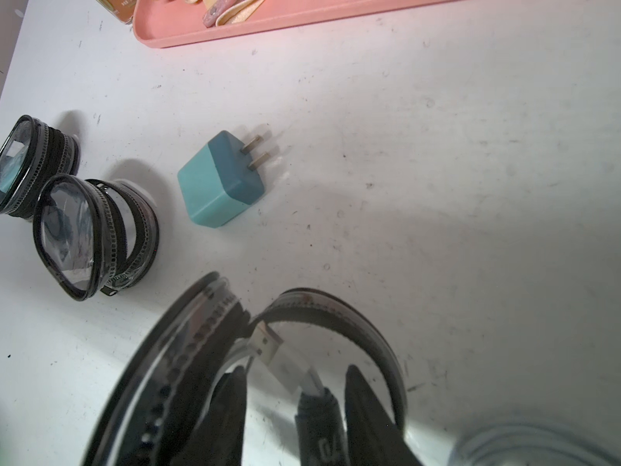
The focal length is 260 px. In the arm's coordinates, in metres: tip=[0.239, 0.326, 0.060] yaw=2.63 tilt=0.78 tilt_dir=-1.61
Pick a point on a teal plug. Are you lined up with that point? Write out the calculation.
Teal plug: pixel (221, 185)
Spot straight below the gripper: (334, 351)
Offset right in the image ≈ -0.057 m
Offset up in the image ≈ 0.086 m
Image right, in the arm's axes = (cos(yaw), sin(yaw)) = (cos(2.63), sin(2.63)) = (-0.872, 0.490)
Image up, in the arm's axes = (-sin(yaw), cos(yaw)) = (-0.490, -0.872)
Move = offset right × image right + offset up × image up = -0.057 × (-0.872, 0.490) + 0.086 × (-0.490, -0.872) = (0.008, -0.103) m
Target = tip + move = (0.239, 0.326) + (0.008, -0.103) = (0.247, 0.223) m
Distance to move = √(0.008² + (-0.103)²) = 0.103 m
Lined up (within 0.02 m)? 0.103 ≥ 0.02, so no
